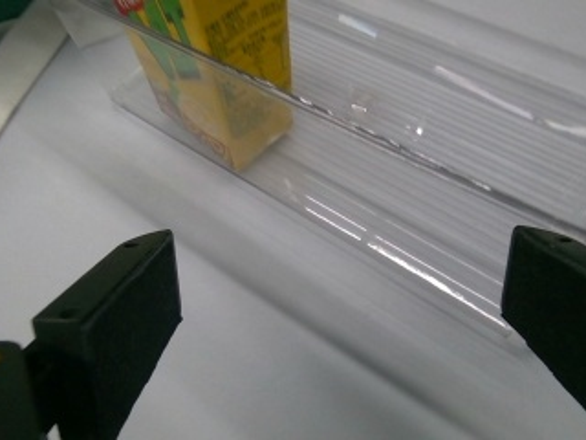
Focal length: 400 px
Tell me which of pixel x=41, y=154 and pixel x=233, y=347 sits nearer to the lens. Answer: pixel x=233, y=347
how far apart pixel x=579, y=362 and pixel x=43, y=189
Use cm. Round it. Just the number. Answer: 23
Let me know the depth of pixel x=429, y=37. Use cm. Round it. Just the number. Answer: 25
Which is nearer in depth, pixel x=162, y=66 or pixel x=579, y=362? Answer: pixel x=579, y=362
